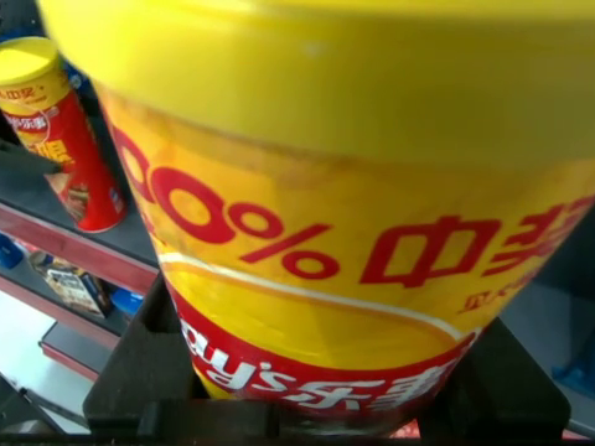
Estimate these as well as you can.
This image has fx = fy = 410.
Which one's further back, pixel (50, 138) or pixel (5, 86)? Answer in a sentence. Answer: Between pixel (50, 138) and pixel (5, 86), the one lying at greater depth is pixel (50, 138).
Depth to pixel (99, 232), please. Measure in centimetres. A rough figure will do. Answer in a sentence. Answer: The distance between the lens and pixel (99, 232) is 48 cm.
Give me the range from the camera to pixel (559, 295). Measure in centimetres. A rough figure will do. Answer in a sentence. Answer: The depth at pixel (559, 295) is 39 cm.
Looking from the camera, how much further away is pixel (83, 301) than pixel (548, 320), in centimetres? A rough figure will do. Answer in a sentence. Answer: The camera's distance to pixel (83, 301) is greater than its distance to pixel (548, 320) by 46 cm.
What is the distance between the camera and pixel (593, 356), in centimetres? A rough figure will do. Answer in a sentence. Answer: Pixel (593, 356) sits 33 cm from the camera.
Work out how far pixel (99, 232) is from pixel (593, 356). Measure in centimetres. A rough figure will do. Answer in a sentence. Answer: As the crow flies, pixel (99, 232) to pixel (593, 356) is 51 cm.
